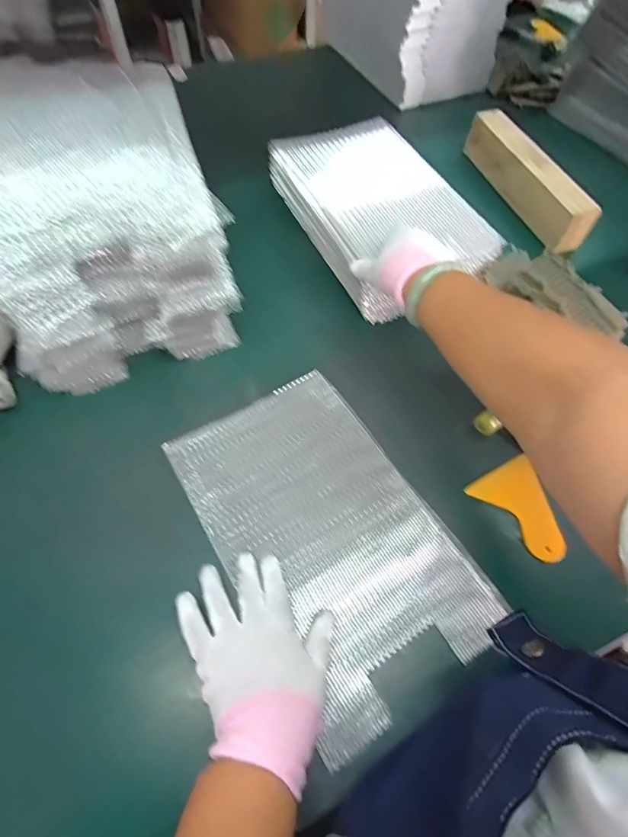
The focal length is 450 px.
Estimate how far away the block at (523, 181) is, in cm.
69.0
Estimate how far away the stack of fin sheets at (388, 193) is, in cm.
65.7
